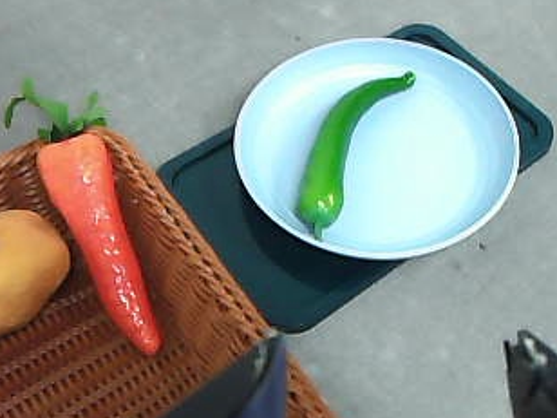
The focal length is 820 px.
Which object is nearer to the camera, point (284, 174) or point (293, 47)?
point (284, 174)

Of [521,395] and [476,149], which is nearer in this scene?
[521,395]

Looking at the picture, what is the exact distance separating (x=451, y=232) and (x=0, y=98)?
1.143ft

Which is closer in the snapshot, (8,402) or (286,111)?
(8,402)

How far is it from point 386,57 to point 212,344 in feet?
0.92

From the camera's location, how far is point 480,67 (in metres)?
0.64

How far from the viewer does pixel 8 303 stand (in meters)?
0.48

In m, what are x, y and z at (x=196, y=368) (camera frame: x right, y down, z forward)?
(-0.047, 0.094, 0.498)

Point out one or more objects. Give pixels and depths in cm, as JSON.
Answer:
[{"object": "plate", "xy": [442, 165], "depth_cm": 58.6}]

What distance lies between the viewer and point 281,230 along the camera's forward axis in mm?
563

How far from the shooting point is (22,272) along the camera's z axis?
486 millimetres

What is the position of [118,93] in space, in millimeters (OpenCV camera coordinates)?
(-119, -88, 646)

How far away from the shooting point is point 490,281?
1.749 ft

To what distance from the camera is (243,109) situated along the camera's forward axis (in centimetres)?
60.1

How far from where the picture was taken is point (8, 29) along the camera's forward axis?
68.8 cm

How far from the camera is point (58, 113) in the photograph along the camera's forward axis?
58.5cm

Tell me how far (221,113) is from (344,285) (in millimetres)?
177

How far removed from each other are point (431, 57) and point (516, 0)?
0.12 m
